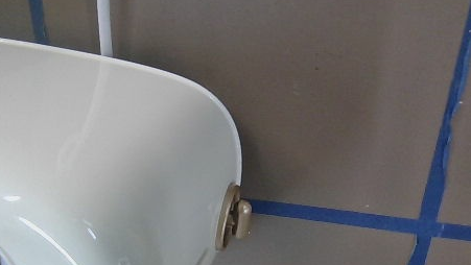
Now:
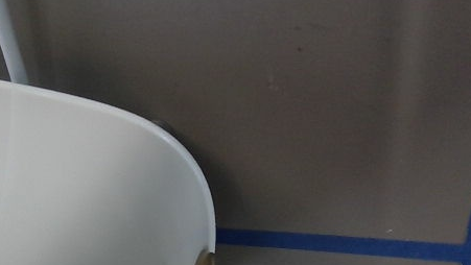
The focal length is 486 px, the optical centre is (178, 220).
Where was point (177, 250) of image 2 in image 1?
[225, 183]
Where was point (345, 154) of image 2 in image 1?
[340, 145]
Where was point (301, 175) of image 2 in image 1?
[308, 159]
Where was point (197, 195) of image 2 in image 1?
[238, 157]
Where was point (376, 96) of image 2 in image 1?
[365, 104]
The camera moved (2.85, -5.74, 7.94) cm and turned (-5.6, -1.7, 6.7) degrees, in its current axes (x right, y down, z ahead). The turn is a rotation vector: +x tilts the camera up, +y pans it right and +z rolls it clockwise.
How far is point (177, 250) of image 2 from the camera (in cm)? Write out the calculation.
In image 1: (225, 183)
Lens distortion: small
With the camera's turn undone = (225, 183) rotated by (5.6, 1.7, -6.7) degrees = (233, 128)
Disparity in y = 128 - 250 = -122 px
Pixels from centre = 128 - 220 = -92 px
Depth = (focal length · move down - pixels from centre · move ahead) / disparity = (486 · (-5.74) - (-92) · 7.94) / (-122) = (-2789.64 - (-730.48)) / (-122) = -2059.16 / (-122) = 16.9 cm
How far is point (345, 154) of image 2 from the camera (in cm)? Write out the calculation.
In image 1: (340, 145)
Lens distortion: small
With the camera's turn undone = (340, 145) rotated by (5.6, 1.7, -6.7) degrees = (347, 74)
Disparity in y = 74 - 154 = -80 px
Pixels from centre = 74 - 220 = -146 px
Depth = (focal length · move down - pixels from centre · move ahead) / disparity = (486 · (-5.74) - (-146) · 7.94) / (-80) = (-2789.64 - (-1159.24)) / (-80) = -1630.4 / (-80) = 20.4 cm
